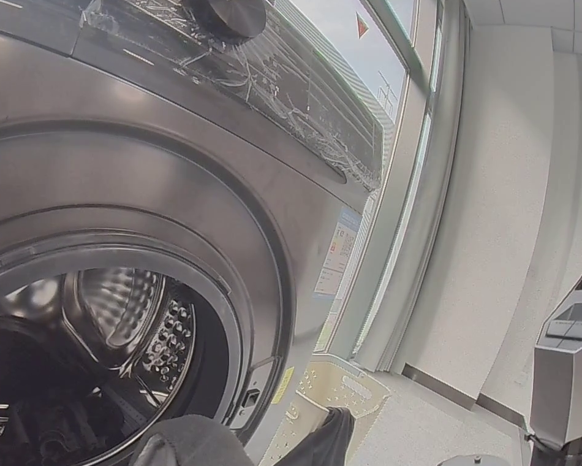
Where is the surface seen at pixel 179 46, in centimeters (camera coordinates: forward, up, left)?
(17.1, 11.5, 5.9)

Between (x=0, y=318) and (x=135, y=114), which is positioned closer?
(x=135, y=114)

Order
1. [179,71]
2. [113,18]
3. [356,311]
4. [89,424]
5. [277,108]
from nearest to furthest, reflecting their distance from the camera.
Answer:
[113,18] → [179,71] → [277,108] → [89,424] → [356,311]

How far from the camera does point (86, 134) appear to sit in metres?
0.150

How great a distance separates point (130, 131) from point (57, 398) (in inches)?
15.52

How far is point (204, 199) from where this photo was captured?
9.06 inches

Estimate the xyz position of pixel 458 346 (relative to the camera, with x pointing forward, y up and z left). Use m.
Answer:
(2.134, -0.730, -1.199)

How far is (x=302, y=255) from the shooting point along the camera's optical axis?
1.088ft

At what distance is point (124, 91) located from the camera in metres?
0.155

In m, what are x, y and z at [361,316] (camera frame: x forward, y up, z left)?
(2.091, -0.523, -0.473)

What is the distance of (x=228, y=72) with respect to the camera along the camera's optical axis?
8.01 inches

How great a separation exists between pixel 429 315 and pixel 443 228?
60.1 centimetres

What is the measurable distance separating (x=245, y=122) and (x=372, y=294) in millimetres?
2001

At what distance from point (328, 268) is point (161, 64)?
0.283m

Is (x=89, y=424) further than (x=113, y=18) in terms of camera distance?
Yes

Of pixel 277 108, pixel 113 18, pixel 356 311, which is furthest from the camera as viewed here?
pixel 356 311

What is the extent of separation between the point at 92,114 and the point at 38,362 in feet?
1.513

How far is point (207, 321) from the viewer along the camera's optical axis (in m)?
0.292

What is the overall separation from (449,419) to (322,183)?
206.3 centimetres

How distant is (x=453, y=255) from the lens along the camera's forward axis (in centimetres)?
223.7

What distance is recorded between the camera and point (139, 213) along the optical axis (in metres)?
0.192

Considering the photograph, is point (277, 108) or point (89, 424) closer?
point (277, 108)

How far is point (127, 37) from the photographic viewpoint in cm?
14.5
